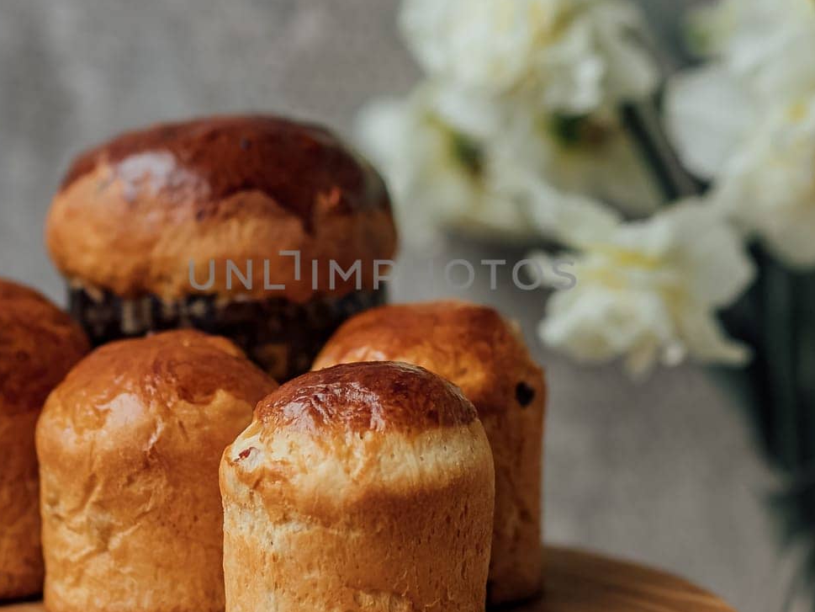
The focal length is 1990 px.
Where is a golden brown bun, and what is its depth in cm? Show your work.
Location: (219, 210)
Edge pixels: (47, 218), (386, 204)
Size in the image = sqrt((386 - 47)^2 + (218 - 204)^2) = 339 px
True size ≈ 9.4 cm
Distance = focal length * true size / size in the image = 1990 * 9.4 / 339 = 55.2 cm
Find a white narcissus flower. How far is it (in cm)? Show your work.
Location: (494, 161)
Edge pixels: (362, 147), (650, 178)
Size in the image = sqrt((650 - 362)^2 + (178 - 147)^2) = 290 px
True size ≈ 10.2 cm
Distance = focal length * true size / size in the image = 1990 * 10.2 / 290 = 70.0 cm
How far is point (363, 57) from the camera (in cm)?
78.6
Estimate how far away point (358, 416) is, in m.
0.484
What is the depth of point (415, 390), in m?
0.489
